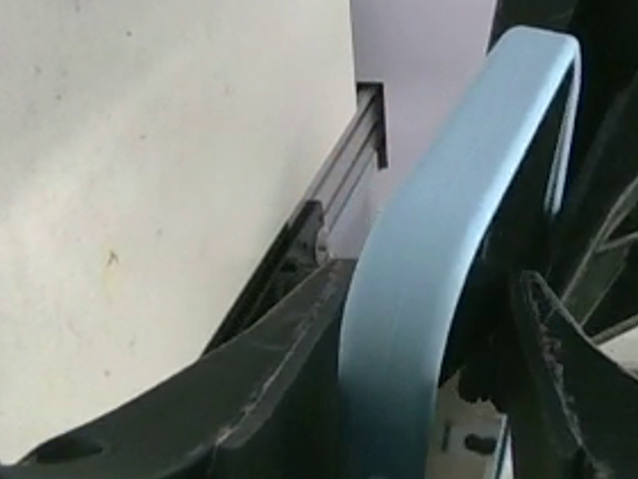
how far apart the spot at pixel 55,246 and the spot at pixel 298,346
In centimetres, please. 30 centimetres
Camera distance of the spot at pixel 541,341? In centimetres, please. 10 centimetres
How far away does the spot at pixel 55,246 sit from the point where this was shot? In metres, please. 0.39 metres
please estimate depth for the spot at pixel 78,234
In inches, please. 16 inches
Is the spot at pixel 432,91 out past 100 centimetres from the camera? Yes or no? no
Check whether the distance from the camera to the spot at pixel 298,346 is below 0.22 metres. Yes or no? yes
